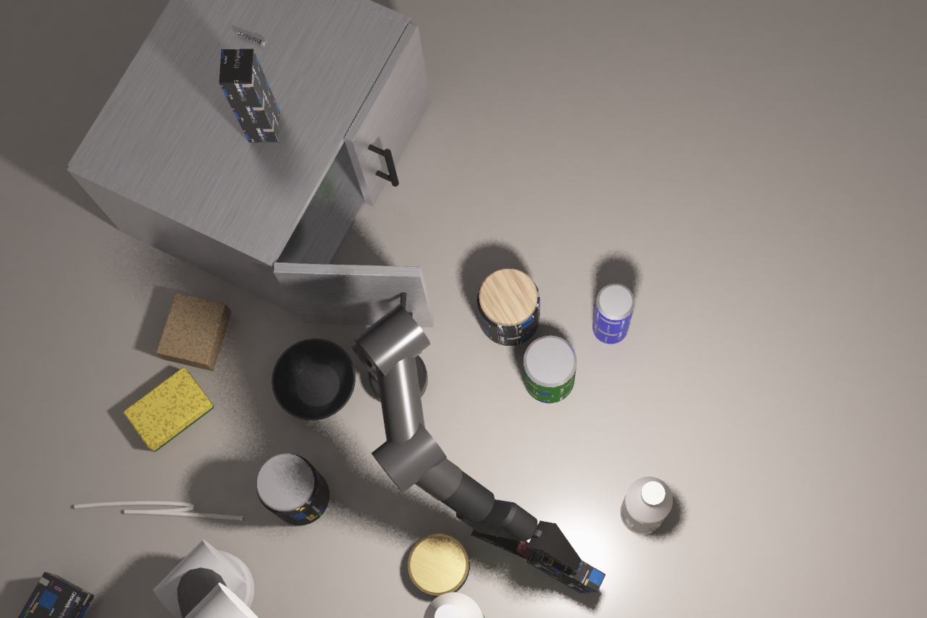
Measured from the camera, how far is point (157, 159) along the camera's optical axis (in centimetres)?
176.1

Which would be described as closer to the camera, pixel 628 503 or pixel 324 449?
pixel 628 503

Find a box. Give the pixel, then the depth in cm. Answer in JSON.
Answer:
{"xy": [568, 576], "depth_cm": 170.7}

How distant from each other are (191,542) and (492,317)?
540mm

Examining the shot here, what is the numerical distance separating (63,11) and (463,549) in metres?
1.10

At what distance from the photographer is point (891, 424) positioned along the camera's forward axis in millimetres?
1848

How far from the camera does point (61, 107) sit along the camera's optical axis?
206.3 centimetres

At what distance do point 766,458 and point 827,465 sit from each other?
86mm

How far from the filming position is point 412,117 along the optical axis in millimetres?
1970

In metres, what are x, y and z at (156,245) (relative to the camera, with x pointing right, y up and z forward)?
(-0.466, 0.096, 1.961)

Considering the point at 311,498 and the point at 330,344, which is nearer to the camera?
the point at 311,498

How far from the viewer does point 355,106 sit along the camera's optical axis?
176.9 cm

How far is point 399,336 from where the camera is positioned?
1.57m

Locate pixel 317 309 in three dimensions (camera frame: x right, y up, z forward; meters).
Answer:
(-0.210, -0.001, 1.861)

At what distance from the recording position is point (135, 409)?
1.88 metres

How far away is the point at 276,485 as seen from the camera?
173.0 cm

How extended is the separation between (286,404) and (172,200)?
1.122ft
